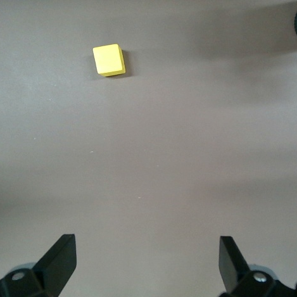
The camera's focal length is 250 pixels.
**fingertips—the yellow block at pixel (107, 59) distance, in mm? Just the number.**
394

